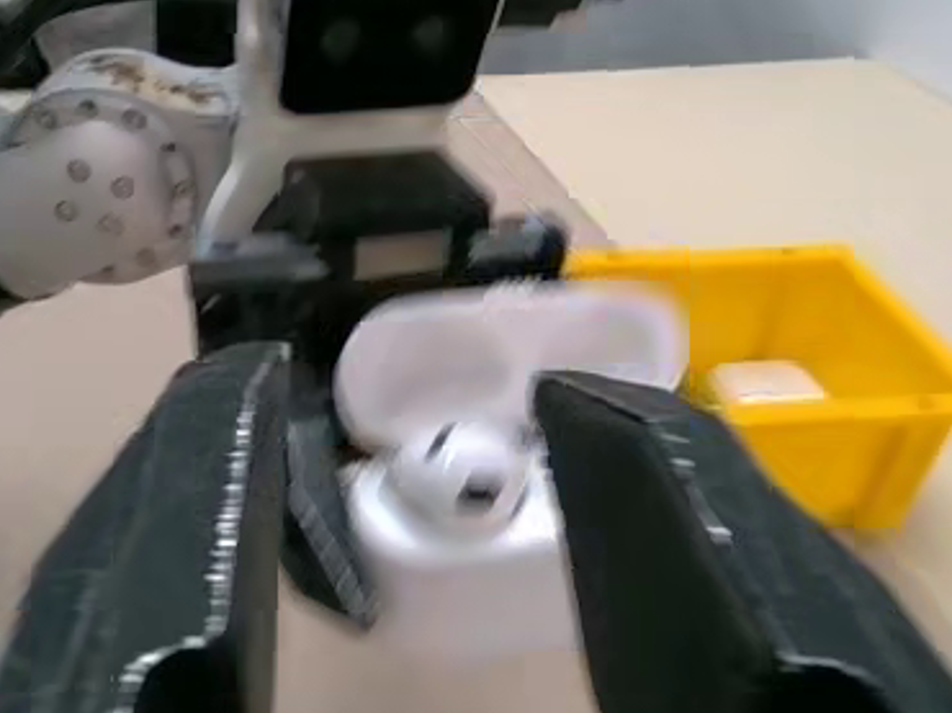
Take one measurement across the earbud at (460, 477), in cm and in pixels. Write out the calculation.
Actual size: about 1.9 cm
Edge pixels: (404, 449), (517, 505)
Size in pixels = sqrt((517 - 404)^2 + (505 - 449)^2) = 126 px
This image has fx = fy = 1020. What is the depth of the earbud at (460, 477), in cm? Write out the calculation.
Distance = focal length * actual size / size in pixels = 1020 * 1.9 / 126 = 15.4 cm
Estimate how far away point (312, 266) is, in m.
0.20
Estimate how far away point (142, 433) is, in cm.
7.5
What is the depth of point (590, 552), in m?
0.08
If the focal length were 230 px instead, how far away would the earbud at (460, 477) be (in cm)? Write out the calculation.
Distance = focal length * actual size / size in pixels = 230 * 1.9 / 126 = 3.5 cm
